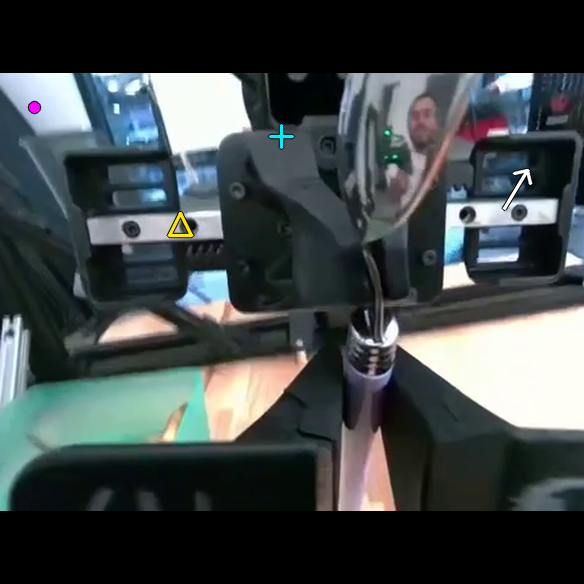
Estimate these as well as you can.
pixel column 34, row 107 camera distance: 2795 millimetres
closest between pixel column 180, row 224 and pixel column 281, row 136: pixel column 281, row 136
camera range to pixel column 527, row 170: 143 millimetres
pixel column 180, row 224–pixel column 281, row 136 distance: 47 millimetres
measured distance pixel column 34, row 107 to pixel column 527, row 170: 3441 millimetres
